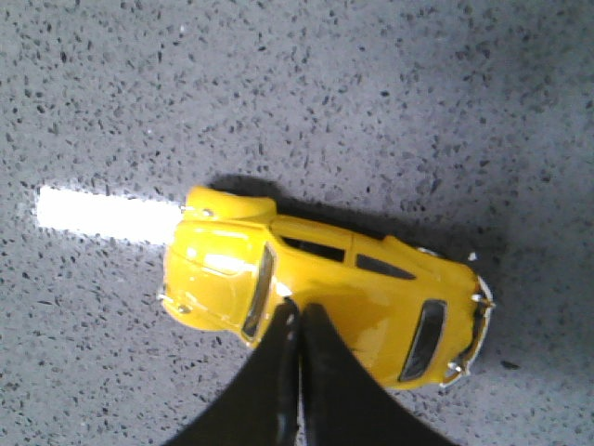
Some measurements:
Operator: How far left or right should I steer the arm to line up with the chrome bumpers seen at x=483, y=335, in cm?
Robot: Roughly 5.8 centimeters to the right for the chrome bumpers seen at x=483, y=335.
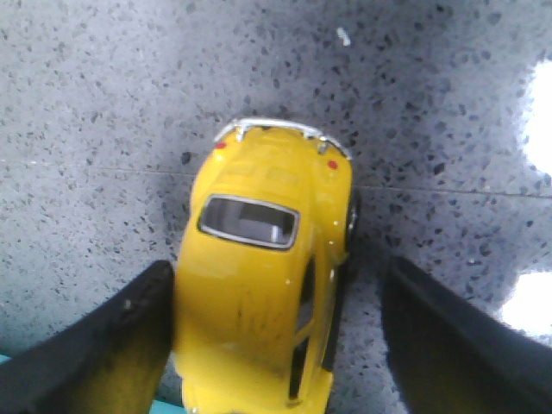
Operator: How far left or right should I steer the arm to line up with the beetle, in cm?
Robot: Roughly 0.4 centimeters to the left for the beetle.
